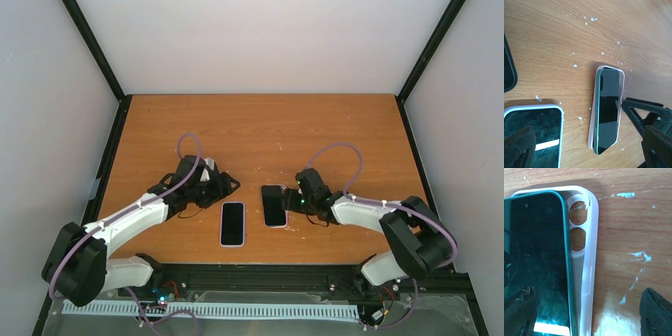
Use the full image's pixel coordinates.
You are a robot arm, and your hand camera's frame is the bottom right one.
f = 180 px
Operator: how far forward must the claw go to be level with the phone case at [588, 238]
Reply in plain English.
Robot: Projected onto the approach axis, the distance from the fingertips to the phone case at [588, 238] comes to 0.025 m.
